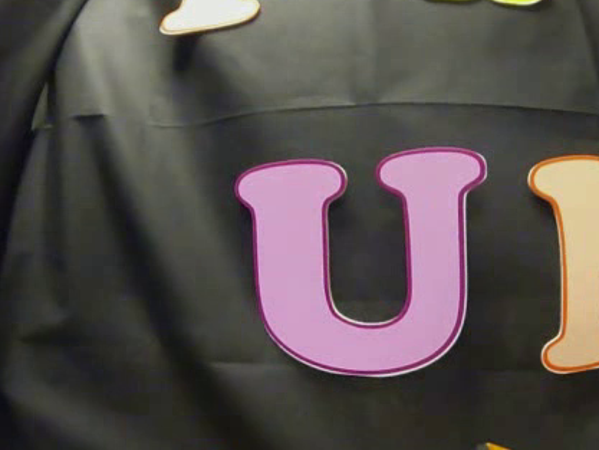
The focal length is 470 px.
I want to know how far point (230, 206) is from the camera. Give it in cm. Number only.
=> 61.5
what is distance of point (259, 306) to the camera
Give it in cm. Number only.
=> 58.3
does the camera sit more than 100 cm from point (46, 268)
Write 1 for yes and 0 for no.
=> 0
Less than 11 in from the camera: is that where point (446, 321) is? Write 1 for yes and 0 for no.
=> 0
